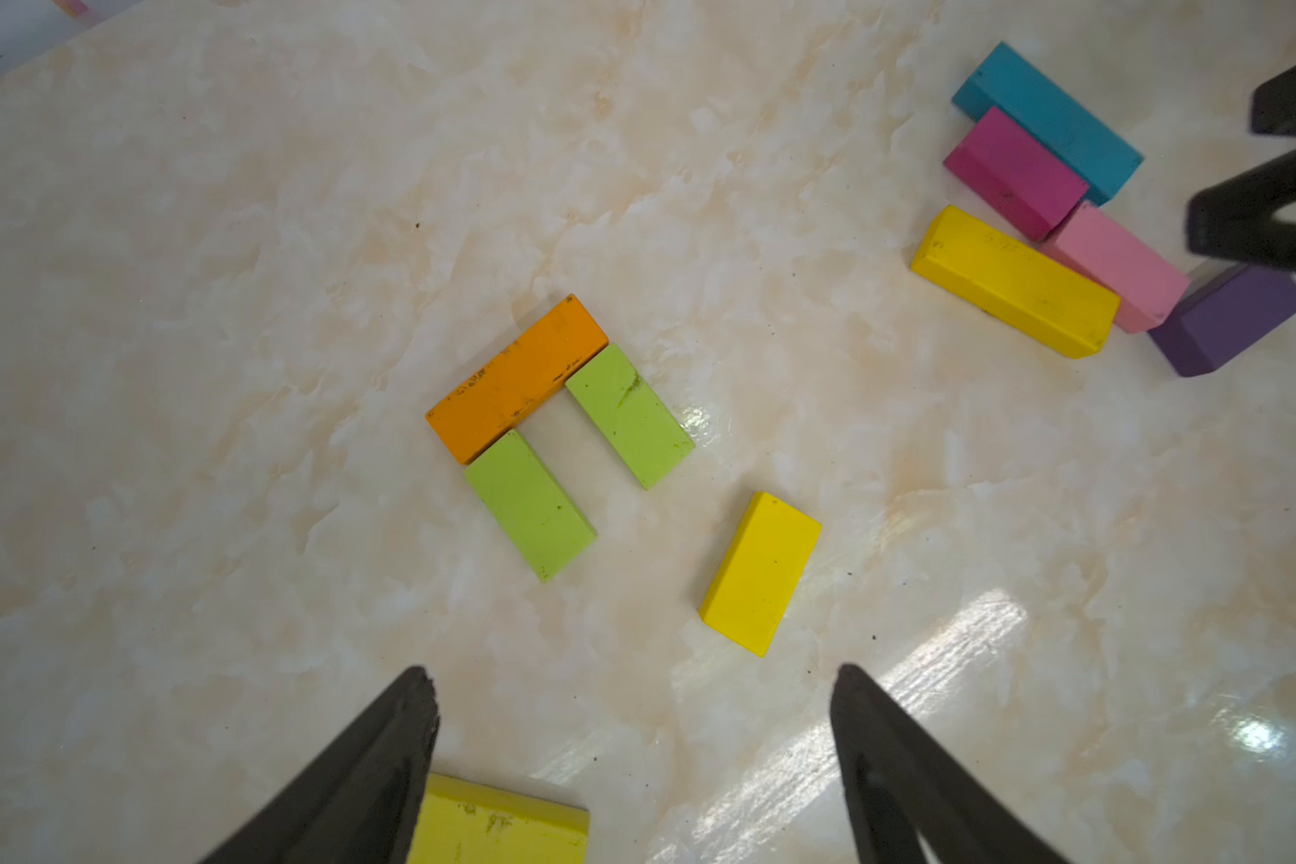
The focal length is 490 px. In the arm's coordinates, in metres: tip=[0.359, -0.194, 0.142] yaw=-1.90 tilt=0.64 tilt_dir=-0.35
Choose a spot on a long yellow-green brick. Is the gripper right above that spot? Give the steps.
Long yellow-green brick: pixel (501, 824)
Going straight down, the gripper lands at: (632, 590)
Error right in the picture ≈ -0.054 m
Error up in the picture ≈ -0.084 m
Picture right, in the arm's axes = (cos(yaw), sin(yaw)) = (cos(-1.90), sin(-1.90)) = (-0.323, -0.946)
Picture up, in the arm's axes = (-sin(yaw), cos(yaw)) = (0.946, -0.323)
Move = error right · picture right + error up · picture up = -0.054 · (-0.323, -0.946) + (-0.084) · (0.946, -0.323) = (-0.062, 0.078) m
New position = tip + move = (0.359, -0.194) + (-0.062, 0.078) = (0.297, -0.116) m
Length of the move = √((-0.062)² + 0.078²) = 0.100 m
Lined up (within 0.02 m)? 0.100 ≥ 0.02, so no
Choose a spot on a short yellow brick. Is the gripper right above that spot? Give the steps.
Short yellow brick: pixel (760, 575)
Going straight down, the gripper lands at: (632, 590)
Error right in the picture ≈ 0.055 m
Error up in the picture ≈ 0.008 m
Picture right, in the arm's axes = (cos(yaw), sin(yaw)) = (cos(-1.90), sin(-1.90)) = (-0.323, -0.946)
Picture up, in the arm's axes = (-sin(yaw), cos(yaw)) = (0.946, -0.323)
Move = error right · picture right + error up · picture up = 0.055 · (-0.323, -0.946) + 0.008 · (0.946, -0.323) = (-0.010, -0.055) m
New position = tip + move = (0.359, -0.194) + (-0.010, -0.055) = (0.349, -0.249) m
Length of the move = √((-0.010)² + (-0.055)²) = 0.056 m
Lined up (within 0.02 m)? 0.056 ≥ 0.02, so no
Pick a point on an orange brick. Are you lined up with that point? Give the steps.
Orange brick: pixel (518, 378)
Going straight down, the gripper lands at: (632, 590)
Error right in the picture ≈ -0.052 m
Error up in the picture ≈ 0.091 m
Picture right, in the arm's axes = (cos(yaw), sin(yaw)) = (cos(-1.90), sin(-1.90)) = (-0.323, -0.946)
Picture up, in the arm's axes = (-sin(yaw), cos(yaw)) = (0.946, -0.323)
Move = error right · picture right + error up · picture up = -0.052 · (-0.323, -0.946) + 0.091 · (0.946, -0.323) = (0.103, 0.020) m
New position = tip + move = (0.359, -0.194) + (0.103, 0.020) = (0.462, -0.174) m
Length of the move = √(0.103² + 0.020²) = 0.105 m
Lined up (within 0.02 m)? 0.105 ≥ 0.02, so no
